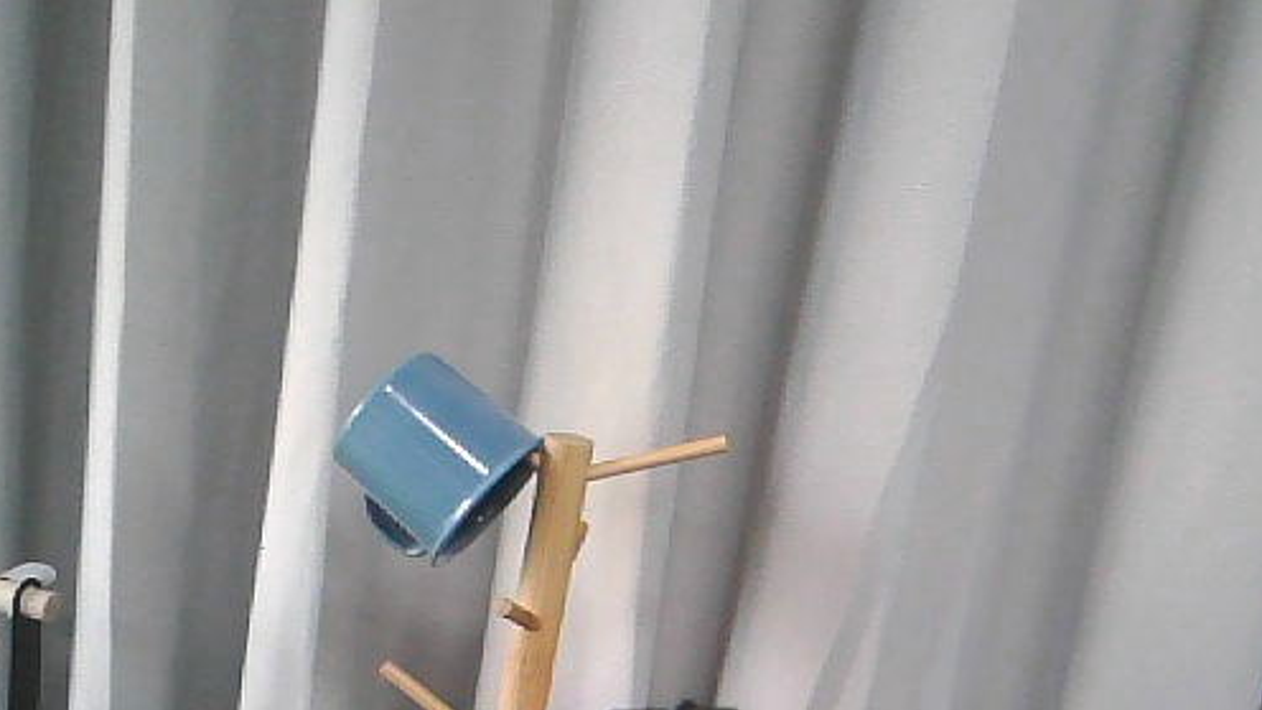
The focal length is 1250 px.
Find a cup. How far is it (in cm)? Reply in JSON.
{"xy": [436, 456], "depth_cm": 53.2}
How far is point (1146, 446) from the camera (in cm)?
61.1
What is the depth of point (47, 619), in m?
0.567
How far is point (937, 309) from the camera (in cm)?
60.0
